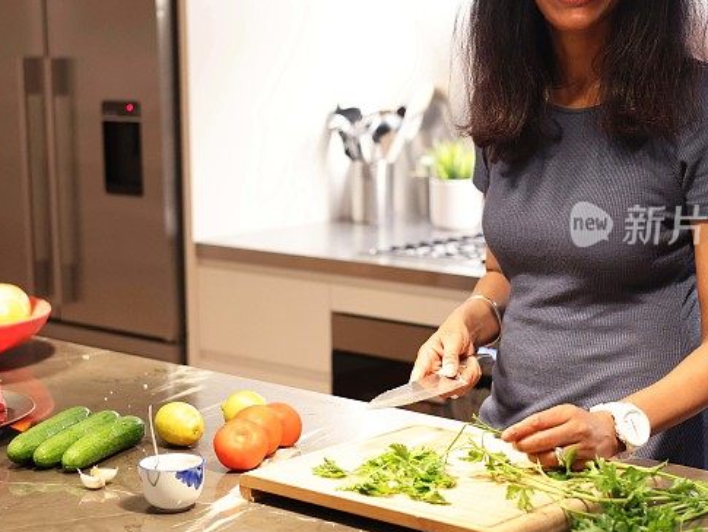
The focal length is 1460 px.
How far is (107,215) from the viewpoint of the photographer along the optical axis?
400cm

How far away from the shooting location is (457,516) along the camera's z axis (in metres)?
1.57

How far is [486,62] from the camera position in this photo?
7.34ft

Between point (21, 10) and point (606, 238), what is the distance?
2.53m

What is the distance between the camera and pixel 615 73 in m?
2.04

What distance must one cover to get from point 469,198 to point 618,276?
6.72 feet

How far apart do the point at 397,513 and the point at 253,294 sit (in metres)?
2.20

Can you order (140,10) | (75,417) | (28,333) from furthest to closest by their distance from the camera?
1. (140,10)
2. (28,333)
3. (75,417)

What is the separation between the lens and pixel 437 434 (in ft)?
6.33

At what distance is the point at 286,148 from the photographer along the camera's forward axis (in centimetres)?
414

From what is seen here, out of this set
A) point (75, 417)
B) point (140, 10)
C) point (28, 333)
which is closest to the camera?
point (75, 417)

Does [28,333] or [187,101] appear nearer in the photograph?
[28,333]

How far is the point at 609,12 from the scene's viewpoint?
2.09 m

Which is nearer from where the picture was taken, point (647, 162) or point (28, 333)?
point (647, 162)

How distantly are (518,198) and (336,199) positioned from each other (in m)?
2.20

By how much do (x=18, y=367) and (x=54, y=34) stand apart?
1.77 meters

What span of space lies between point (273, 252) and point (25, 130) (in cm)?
94

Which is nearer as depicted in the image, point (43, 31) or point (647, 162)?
point (647, 162)

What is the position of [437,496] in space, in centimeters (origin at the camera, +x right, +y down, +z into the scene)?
(9, 25, 163)

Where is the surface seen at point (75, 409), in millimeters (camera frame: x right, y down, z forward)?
(-387, 200, 2025)

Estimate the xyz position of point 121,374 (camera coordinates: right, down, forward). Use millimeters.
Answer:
(-385, 180, 2419)

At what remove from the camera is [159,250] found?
3895 mm

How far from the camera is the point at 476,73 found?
2.27m
